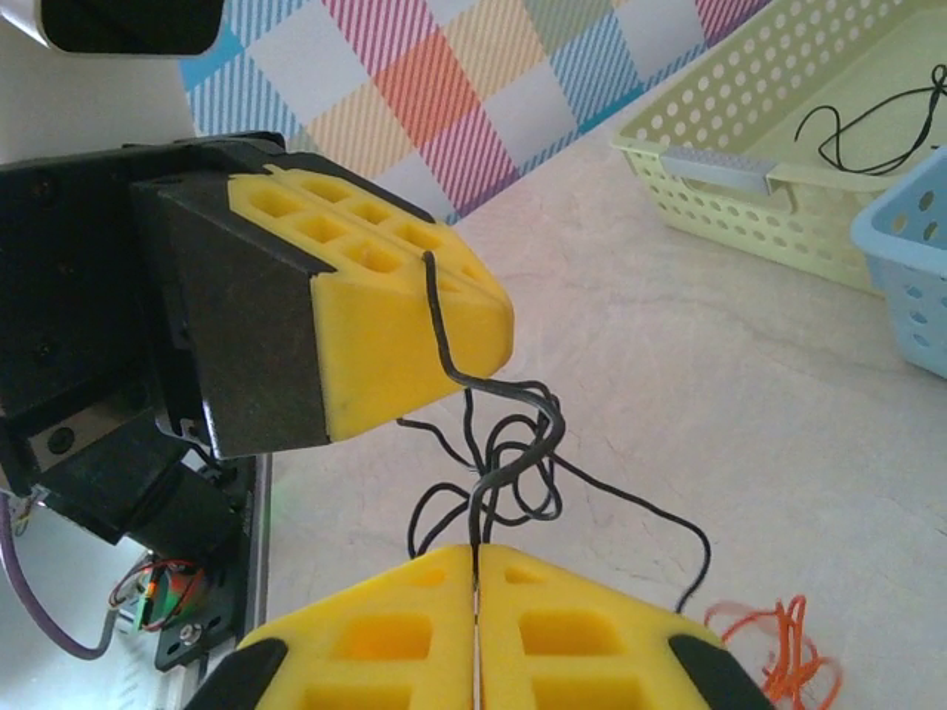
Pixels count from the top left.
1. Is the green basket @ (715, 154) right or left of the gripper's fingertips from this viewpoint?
right
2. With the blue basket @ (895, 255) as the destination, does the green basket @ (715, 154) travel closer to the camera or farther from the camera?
closer
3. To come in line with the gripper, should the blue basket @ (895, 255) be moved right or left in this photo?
left
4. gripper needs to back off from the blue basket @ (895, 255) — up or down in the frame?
down
